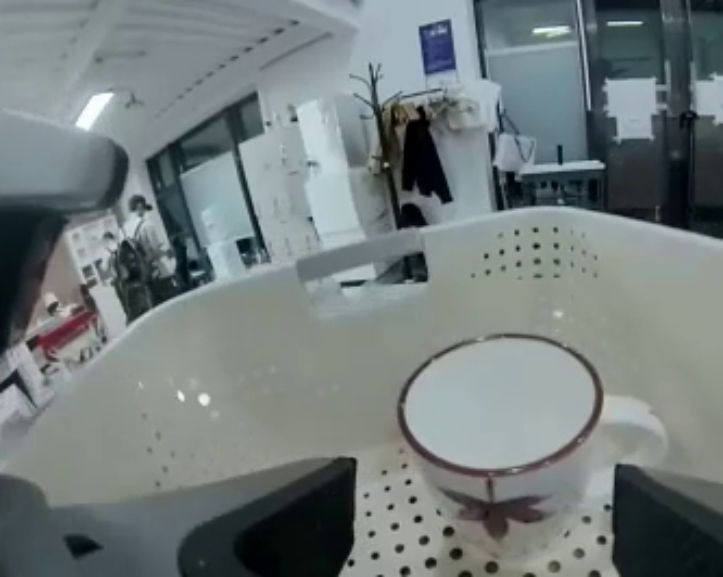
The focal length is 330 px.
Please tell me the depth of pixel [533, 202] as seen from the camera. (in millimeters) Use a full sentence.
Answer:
Looking through the camera, pixel [533, 202] is about 2825 millimeters away.
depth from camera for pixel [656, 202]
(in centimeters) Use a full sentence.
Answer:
From the viewpoint of this photo, pixel [656, 202] is 210.3 centimeters away.
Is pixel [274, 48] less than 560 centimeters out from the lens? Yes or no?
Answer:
Yes.
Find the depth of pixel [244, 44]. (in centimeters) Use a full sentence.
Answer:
From where the picture was taken, pixel [244, 44] is about 332.1 centimeters away.
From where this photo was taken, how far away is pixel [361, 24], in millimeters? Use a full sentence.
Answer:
From the viewpoint of this photo, pixel [361, 24] is 2771 millimeters away.
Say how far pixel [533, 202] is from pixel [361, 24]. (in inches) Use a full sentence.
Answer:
A string stretched from pixel [533, 202] to pixel [361, 24] would measure 94.1 inches.
